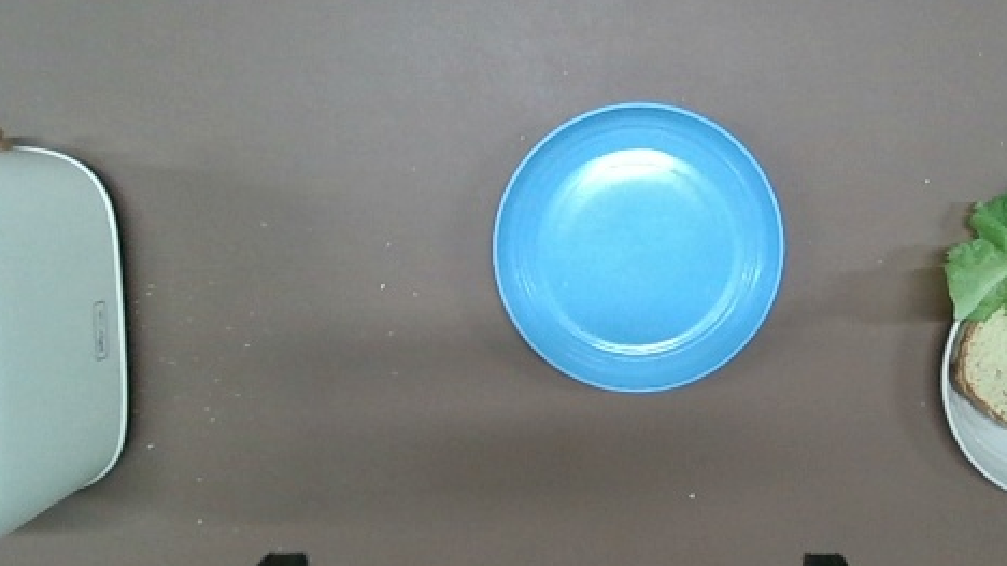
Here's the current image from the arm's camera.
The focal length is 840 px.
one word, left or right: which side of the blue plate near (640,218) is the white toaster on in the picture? left
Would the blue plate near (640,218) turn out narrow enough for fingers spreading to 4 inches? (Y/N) N
